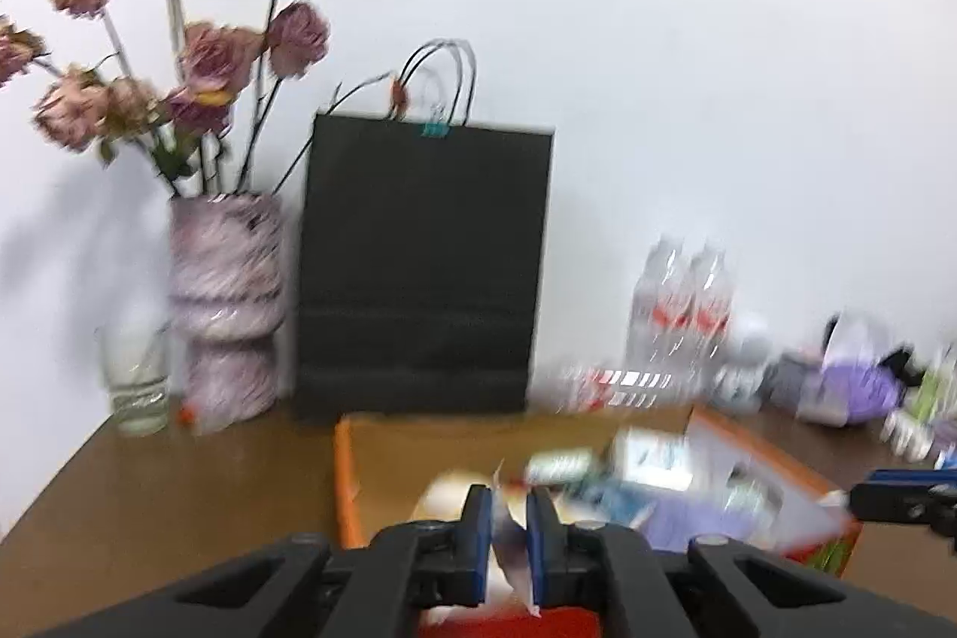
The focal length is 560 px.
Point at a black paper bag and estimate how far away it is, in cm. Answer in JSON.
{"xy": [421, 268], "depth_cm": 57.5}
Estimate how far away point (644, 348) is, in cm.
75.9
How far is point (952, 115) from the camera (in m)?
0.83
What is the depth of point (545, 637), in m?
0.25
